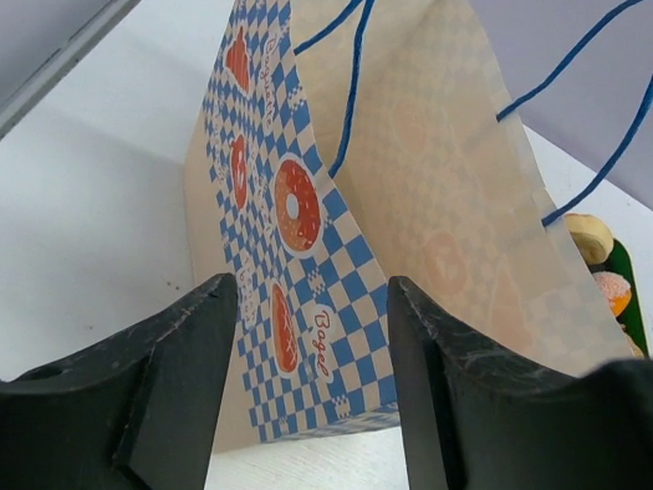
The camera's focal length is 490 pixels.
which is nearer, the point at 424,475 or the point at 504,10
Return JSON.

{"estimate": "point at 424,475"}

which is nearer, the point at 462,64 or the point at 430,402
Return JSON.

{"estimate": "point at 430,402"}

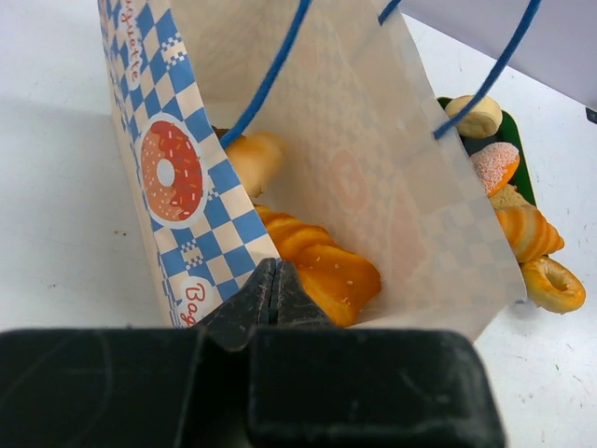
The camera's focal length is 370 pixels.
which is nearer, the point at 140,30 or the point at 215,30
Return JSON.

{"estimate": "point at 140,30"}

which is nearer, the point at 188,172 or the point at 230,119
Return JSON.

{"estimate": "point at 188,172"}

